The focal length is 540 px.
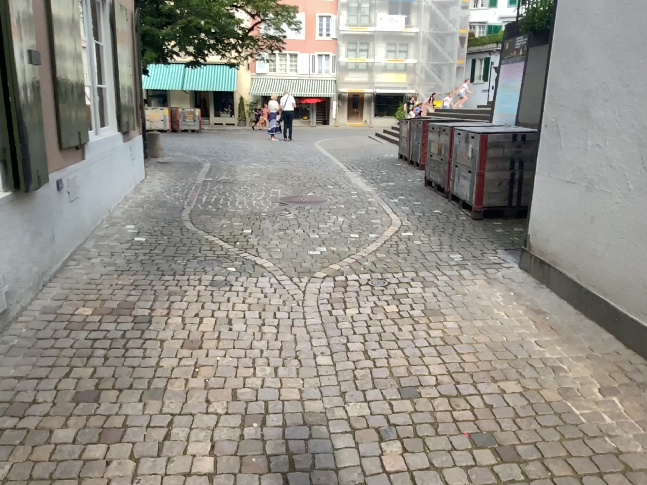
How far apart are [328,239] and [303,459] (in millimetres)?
2986

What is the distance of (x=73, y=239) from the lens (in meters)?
4.27

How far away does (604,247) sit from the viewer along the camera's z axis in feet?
10.5

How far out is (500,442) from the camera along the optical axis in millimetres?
2230

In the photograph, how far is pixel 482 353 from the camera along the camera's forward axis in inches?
116

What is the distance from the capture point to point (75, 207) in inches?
170

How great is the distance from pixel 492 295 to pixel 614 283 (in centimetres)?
81

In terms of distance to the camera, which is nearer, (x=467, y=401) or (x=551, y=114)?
(x=467, y=401)

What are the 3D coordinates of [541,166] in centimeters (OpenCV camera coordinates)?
(161, -55, 388)

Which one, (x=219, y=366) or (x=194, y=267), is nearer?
(x=219, y=366)

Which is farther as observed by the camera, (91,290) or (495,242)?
(495,242)

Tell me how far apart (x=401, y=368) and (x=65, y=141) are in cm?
324

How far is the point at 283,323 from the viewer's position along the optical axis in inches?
131

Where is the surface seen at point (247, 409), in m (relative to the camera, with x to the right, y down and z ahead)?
(-0.32, 0.76, 2.44)

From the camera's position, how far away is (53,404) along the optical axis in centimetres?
239

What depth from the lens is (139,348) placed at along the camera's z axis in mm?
2922

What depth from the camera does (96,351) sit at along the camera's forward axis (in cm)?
287

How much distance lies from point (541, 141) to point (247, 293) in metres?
2.40

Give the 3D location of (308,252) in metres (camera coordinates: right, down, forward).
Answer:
(-0.08, 0.09, 4.66)

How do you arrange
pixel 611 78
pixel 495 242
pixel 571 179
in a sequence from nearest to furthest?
1. pixel 611 78
2. pixel 571 179
3. pixel 495 242

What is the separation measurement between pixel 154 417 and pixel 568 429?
1.80 m

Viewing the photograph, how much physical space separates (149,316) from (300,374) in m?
1.14

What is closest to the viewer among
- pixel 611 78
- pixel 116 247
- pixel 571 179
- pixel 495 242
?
pixel 611 78
